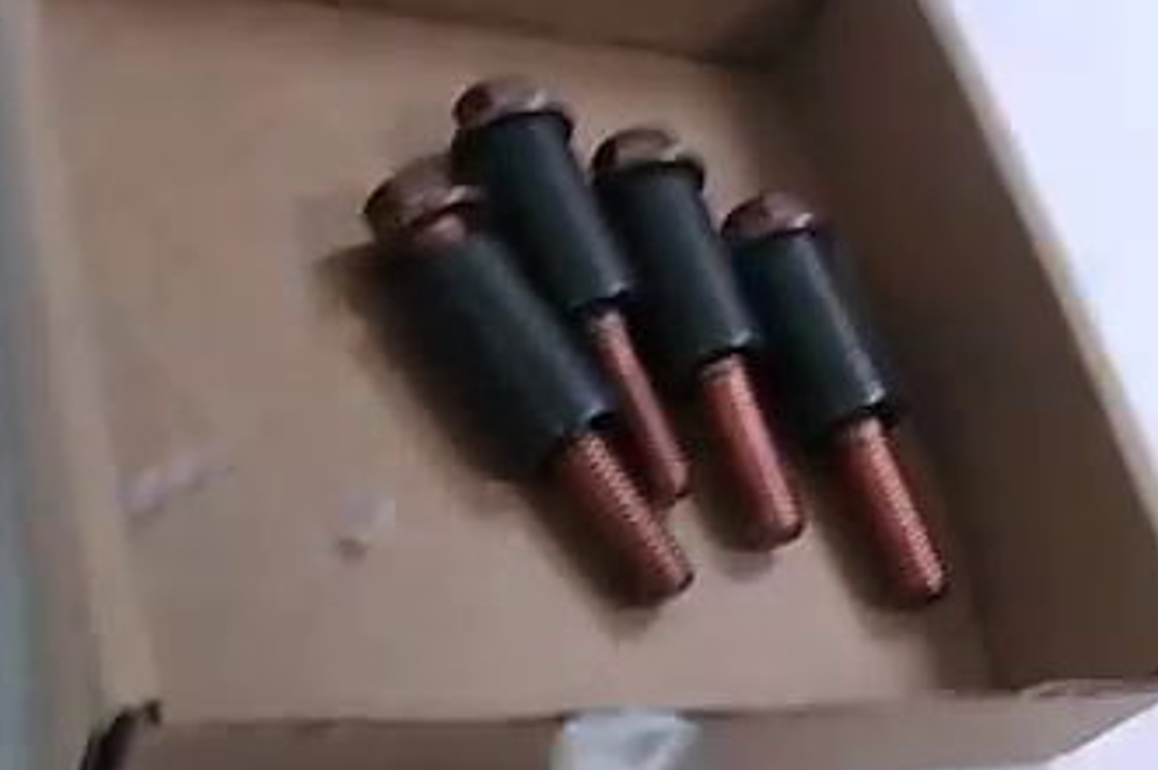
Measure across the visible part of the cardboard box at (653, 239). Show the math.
Real span ~ 15.0 cm
Edges: (12, 299), (1029, 205)
Apparent span = sqrt((1029 - 12)**2 + (299 - 205)**2) = 1021 px
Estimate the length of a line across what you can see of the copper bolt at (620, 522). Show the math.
Real span ~ 2.7 cm
Edges: (565, 444), (670, 593)
Apparent span = sqrt((670 - 565)**2 + (593 - 444)**2) = 182 px
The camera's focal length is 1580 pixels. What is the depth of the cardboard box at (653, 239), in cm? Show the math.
Distance = focal length * real span / apparent span = 1580 * 15.0 / 1021 = 23.2 cm
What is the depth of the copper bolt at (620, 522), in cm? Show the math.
Distance = focal length * real span / apparent span = 1580 * 2.7 / 182 = 23.4 cm
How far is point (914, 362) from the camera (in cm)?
27.1
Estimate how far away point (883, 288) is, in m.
0.277
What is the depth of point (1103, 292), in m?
0.334
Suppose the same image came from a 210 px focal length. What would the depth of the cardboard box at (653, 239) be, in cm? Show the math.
Distance = focal length * real span / apparent span = 210 * 15.0 / 1021 = 3.1 cm
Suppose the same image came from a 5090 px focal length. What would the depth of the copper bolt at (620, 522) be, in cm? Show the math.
Distance = focal length * real span / apparent span = 5090 * 2.7 / 182 = 75.5 cm
